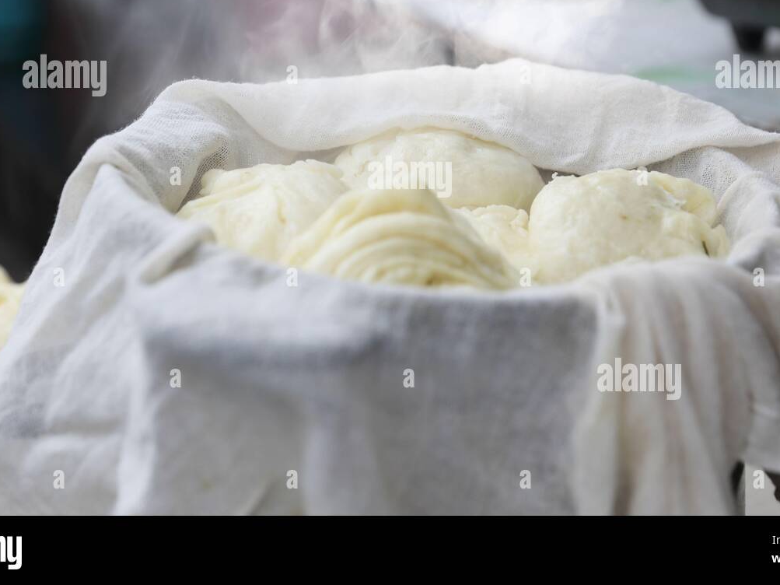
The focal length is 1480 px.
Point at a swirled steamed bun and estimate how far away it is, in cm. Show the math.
Pixel: (399, 244)
Endpoints: (302, 234), (506, 262)
Span in pixels = sqrt((506 - 302)^2 + (262 - 234)^2) = 206 px
Actual span ≈ 9.2 cm
Depth = focal length * actual span / span in pixels = 1480 * 9.2 / 206 = 66.1 cm
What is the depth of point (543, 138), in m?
0.853
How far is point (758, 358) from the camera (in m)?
0.635
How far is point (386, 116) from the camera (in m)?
0.853
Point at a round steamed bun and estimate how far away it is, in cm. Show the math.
Pixel: (618, 222)
Endpoints: (529, 230), (713, 211)
Span in pixels = sqrt((713 - 529)^2 + (230 - 211)^2) = 185 px
Actual span ≈ 9.1 cm
Depth = focal length * actual span / span in pixels = 1480 * 9.1 / 185 = 72.8 cm
